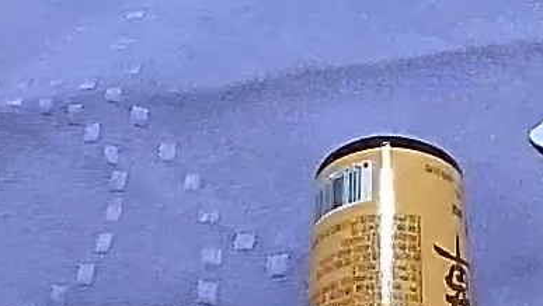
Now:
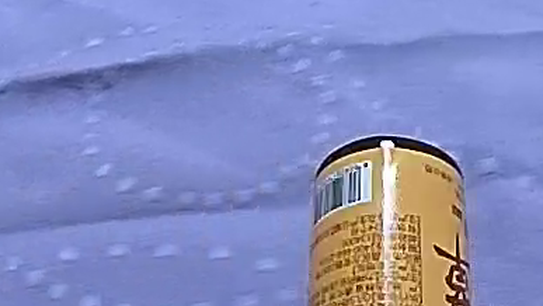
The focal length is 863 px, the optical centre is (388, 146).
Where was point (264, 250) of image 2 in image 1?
out of view
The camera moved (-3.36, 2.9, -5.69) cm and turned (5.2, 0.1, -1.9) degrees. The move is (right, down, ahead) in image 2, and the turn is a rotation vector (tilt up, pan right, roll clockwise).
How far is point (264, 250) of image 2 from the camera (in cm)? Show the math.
Same point in image 1: out of view, so can't triangulate
Estimated depth ≈ 17.3 cm
